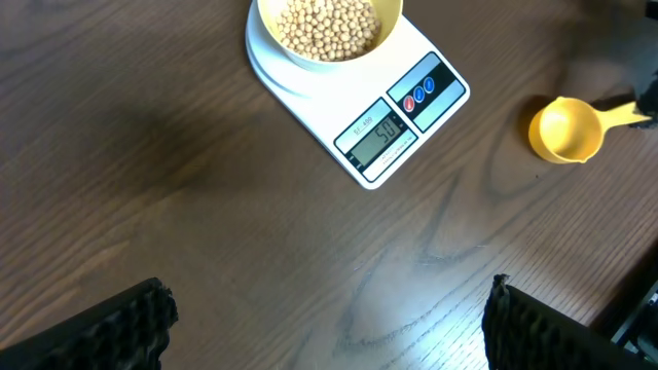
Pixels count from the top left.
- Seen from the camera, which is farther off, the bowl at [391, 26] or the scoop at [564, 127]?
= scoop
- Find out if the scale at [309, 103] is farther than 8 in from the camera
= yes
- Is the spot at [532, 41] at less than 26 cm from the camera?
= no
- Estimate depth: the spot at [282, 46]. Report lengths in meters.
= 0.266
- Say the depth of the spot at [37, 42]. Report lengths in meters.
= 0.341
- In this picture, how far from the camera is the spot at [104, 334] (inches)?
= 2.8
